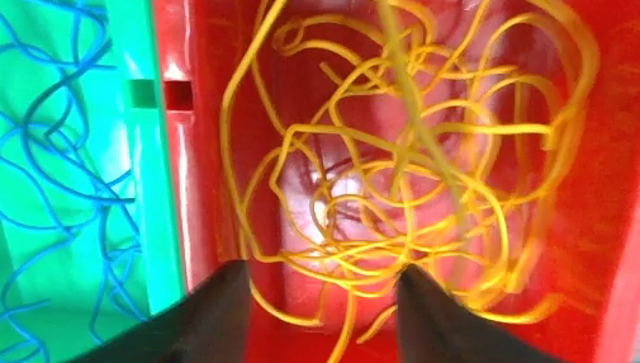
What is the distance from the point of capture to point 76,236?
0.233 m

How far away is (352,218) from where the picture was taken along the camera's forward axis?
0.687ft

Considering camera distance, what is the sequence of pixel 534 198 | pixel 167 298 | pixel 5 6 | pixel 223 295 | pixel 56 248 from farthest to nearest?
pixel 56 248, pixel 5 6, pixel 534 198, pixel 167 298, pixel 223 295

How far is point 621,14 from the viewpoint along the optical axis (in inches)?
5.01

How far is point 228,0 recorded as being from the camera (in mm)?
128

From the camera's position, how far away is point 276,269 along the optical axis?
0.212 m

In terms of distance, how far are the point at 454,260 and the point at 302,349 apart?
71 mm

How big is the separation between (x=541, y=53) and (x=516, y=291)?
0.076 m

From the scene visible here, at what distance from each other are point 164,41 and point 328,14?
0.073 m

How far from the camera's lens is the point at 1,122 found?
0.714 feet

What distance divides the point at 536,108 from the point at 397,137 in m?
0.047

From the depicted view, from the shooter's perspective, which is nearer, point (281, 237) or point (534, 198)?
point (534, 198)

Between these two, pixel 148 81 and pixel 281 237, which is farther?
pixel 281 237

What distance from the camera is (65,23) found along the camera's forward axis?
0.658 feet

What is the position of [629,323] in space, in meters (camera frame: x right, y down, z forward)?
(0.076, 0.035, 0.131)

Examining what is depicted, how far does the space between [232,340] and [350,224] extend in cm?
9.7

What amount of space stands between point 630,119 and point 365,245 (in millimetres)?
105

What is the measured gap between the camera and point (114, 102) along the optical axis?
0.209 m

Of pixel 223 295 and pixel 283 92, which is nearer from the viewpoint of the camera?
pixel 223 295

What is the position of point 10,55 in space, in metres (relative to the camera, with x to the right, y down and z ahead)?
(-0.115, -0.047, 0.207)

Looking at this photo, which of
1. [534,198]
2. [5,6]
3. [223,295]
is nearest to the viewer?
[223,295]

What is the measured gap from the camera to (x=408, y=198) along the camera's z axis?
19.4cm

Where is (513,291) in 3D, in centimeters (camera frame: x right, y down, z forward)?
(6.3, 3.6, 17.5)
